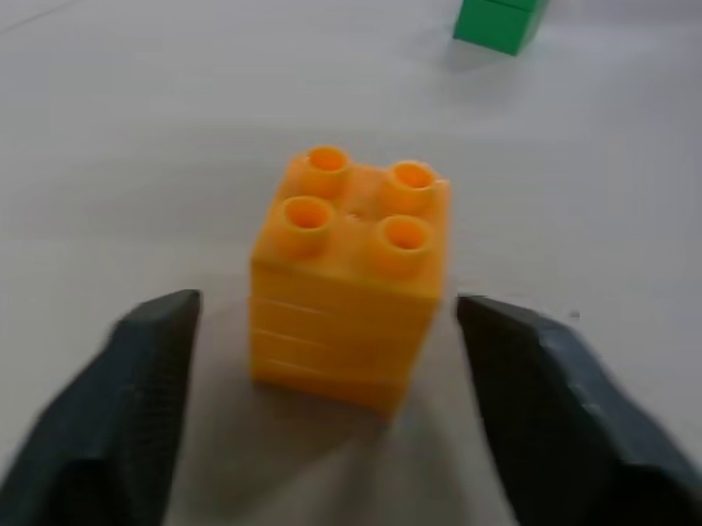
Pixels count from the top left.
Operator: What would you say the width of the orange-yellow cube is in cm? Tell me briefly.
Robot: The orange-yellow cube: about 3 cm.
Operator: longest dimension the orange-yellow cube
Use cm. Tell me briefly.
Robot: Estimated 5 cm.
